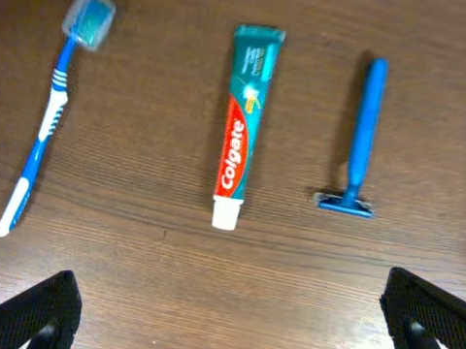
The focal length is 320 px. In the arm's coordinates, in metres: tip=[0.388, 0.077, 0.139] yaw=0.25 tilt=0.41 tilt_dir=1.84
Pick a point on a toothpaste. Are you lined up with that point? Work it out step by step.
Toothpaste: pixel (239, 136)
Where the gripper would land: (234, 214)
Gap right in the picture ≈ 0.004 m
Gap up in the picture ≈ 0.055 m
Picture right, in the arm's axes = (cos(yaw), sin(yaw)) = (cos(0.25), sin(0.25)) = (0.969, 0.247)
Picture up, in the arm's axes = (-sin(yaw), cos(yaw)) = (-0.247, 0.969)
Move = gap right · picture right + gap up · picture up = 0.004 · (0.969, 0.247) + 0.055 · (-0.247, 0.969) = (-0.010, 0.054) m
Goal = tip + move = (0.388, 0.077) + (-0.010, 0.054) = (0.378, 0.131) m
Distance to move = √((-0.010)² + 0.054²) = 0.055 m
Lined up (within 0.02 m)? 0.055 ≥ 0.02, so no
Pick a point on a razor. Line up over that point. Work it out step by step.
Razor: pixel (357, 136)
Where the gripper would land: (234, 214)
Gap right in the picture ≈ 0.088 m
Gap up in the picture ≈ 0.057 m
Picture right, in the arm's axes = (cos(yaw), sin(yaw)) = (cos(0.25), sin(0.25)) = (0.969, 0.247)
Picture up, in the arm's axes = (-sin(yaw), cos(yaw)) = (-0.247, 0.969)
Move = gap right · picture right + gap up · picture up = 0.088 · (0.969, 0.247) + 0.057 · (-0.247, 0.969) = (0.071, 0.077) m
Goal = tip + move = (0.388, 0.077) + (0.071, 0.077) = (0.459, 0.154) m
Distance to move = √(0.071² + 0.077²) = 0.105 m
Lined up before moving (within 0.02 m)? 0.105 ≥ 0.02, so no
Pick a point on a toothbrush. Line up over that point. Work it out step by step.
Toothbrush: pixel (46, 136)
Where the gripper would land: (234, 214)
Gap right in the picture ≈ -0.136 m
Gap up in the picture ≈ 0.054 m
Picture right, in the arm's axes = (cos(yaw), sin(yaw)) = (cos(0.25), sin(0.25)) = (0.969, 0.247)
Picture up, in the arm's axes = (-sin(yaw), cos(yaw)) = (-0.247, 0.969)
Move = gap right · picture right + gap up · picture up = -0.136 · (0.969, 0.247) + 0.054 · (-0.247, 0.969) = (-0.145, 0.019) m
Goal = tip + move = (0.388, 0.077) + (-0.145, 0.019) = (0.243, 0.096) m
Distance to move = √((-0.145)² + 0.019²) = 0.146 m
Lined up before moving (within 0.02 m)? 0.146 ≥ 0.02, so no
